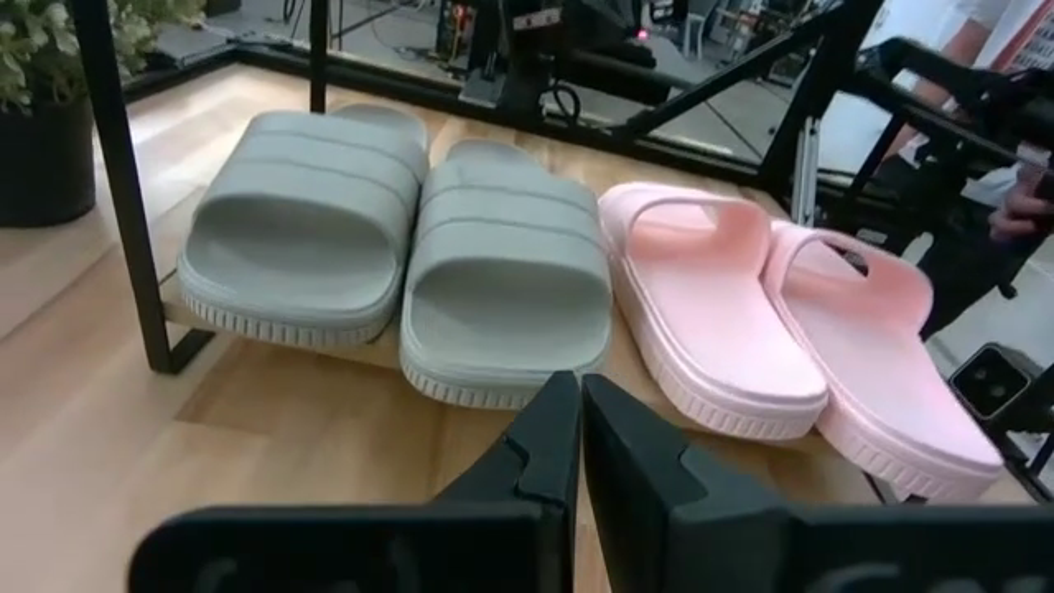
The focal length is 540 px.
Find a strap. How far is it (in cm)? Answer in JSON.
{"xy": [895, 289], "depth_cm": 33.9}
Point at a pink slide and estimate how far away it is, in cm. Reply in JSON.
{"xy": [685, 236], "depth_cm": 34.1}
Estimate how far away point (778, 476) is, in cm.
28.0
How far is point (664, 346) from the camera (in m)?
0.26
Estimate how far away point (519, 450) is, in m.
0.07
